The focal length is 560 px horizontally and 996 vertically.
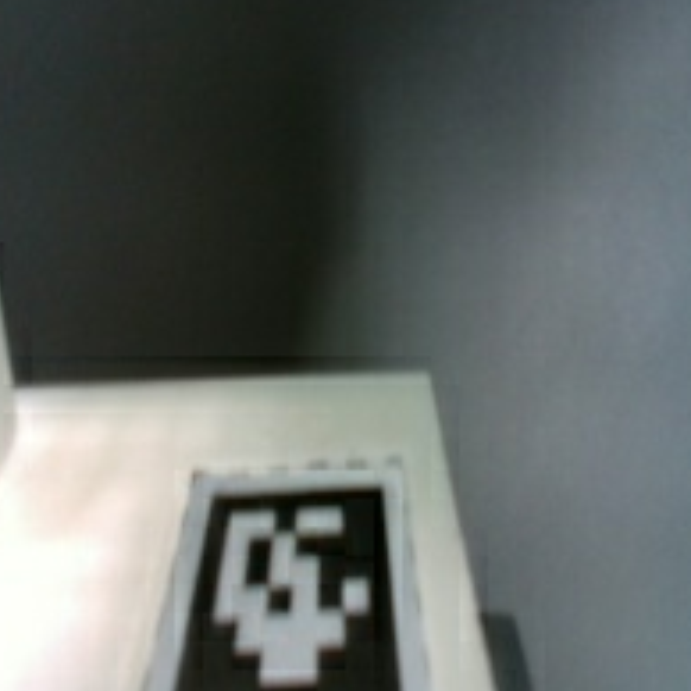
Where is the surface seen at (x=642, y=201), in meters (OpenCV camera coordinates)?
(0.059, -0.016, 0.111)

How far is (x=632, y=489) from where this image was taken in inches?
5.01

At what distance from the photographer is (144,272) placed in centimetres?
11.2

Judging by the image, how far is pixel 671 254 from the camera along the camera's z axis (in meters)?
0.113

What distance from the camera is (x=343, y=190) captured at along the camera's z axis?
0.109m

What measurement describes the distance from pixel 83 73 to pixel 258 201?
3.3cm

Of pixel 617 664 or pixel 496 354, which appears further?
pixel 617 664

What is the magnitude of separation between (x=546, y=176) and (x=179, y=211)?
7.1cm

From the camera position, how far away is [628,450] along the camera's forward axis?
0.409ft

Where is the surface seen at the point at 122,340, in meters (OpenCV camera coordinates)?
(-0.045, -0.001, 0.115)

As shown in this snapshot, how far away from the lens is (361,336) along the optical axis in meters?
0.117

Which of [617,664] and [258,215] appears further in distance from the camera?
[617,664]

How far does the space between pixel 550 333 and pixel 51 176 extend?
0.329ft

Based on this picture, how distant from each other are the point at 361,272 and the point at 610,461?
0.062m

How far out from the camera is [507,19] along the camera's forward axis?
0.103 metres

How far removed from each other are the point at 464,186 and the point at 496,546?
0.050 metres

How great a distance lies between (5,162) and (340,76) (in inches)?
2.49

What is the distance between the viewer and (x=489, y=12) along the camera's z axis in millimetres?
102

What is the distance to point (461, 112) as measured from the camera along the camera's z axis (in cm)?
10.6

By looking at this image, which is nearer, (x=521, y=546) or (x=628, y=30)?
(x=628, y=30)

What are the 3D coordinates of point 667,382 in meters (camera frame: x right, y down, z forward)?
(0.069, 0.005, 0.120)
